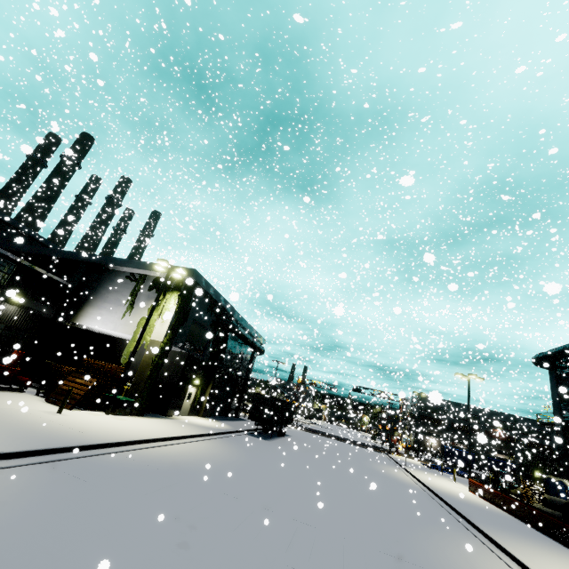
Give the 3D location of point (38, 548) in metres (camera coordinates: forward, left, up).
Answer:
(4.94, 4.27, -4.58)

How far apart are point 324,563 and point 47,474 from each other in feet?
25.2

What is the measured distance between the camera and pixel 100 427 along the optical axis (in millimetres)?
13383

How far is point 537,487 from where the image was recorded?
89.9ft

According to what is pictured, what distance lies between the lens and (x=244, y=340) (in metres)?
32.3

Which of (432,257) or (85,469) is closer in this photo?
(432,257)

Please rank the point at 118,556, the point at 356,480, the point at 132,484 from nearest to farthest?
the point at 118,556 → the point at 132,484 → the point at 356,480

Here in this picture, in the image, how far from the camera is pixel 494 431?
7588 centimetres

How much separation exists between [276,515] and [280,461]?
30.4 feet

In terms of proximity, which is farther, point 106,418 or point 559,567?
point 106,418

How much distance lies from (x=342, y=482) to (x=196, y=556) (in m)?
13.2

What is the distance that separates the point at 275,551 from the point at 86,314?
22.9 m

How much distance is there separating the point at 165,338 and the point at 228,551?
15952mm

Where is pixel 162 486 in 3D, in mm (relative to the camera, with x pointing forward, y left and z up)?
(9016, 3874, -6410)

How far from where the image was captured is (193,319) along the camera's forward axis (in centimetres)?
2453

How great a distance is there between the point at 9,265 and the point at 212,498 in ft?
67.4

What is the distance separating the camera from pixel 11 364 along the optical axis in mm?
18953

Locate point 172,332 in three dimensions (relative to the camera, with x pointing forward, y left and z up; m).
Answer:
(20.94, 8.28, -3.50)

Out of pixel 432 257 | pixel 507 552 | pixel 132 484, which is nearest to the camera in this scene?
pixel 432 257

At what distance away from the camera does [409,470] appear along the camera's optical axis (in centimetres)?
2792

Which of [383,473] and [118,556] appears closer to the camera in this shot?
[118,556]

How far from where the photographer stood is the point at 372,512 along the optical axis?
479 inches

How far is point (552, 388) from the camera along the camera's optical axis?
2948 cm
